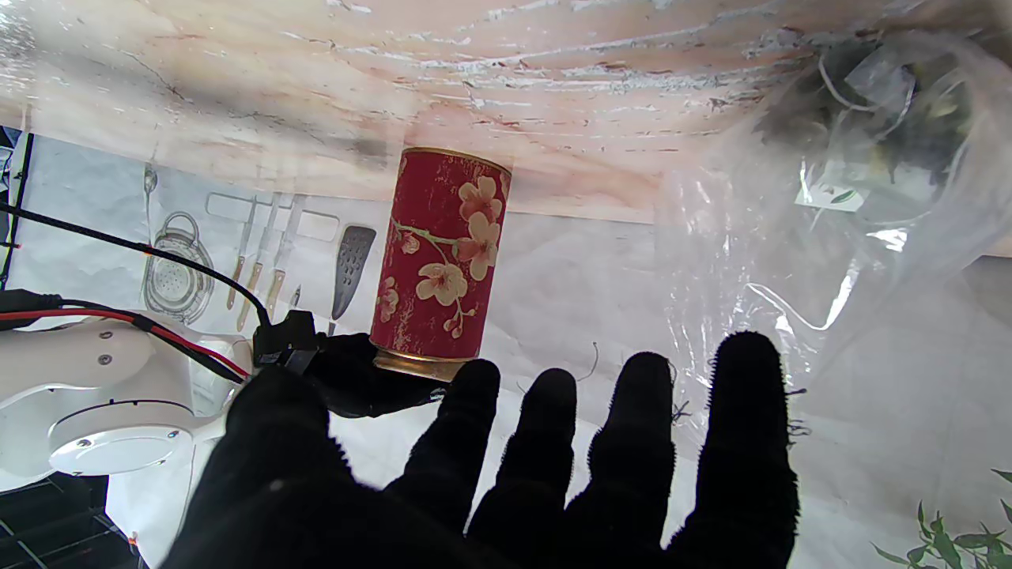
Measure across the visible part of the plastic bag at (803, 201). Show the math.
Physical size ~ 8.6 cm
Endpoints: (742, 122), (883, 304)
Apparent size = sqrt((883 - 742)**2 + (304 - 122)**2) = 230 px
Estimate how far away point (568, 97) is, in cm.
21.7
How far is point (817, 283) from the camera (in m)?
0.155
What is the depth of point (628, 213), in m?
0.485
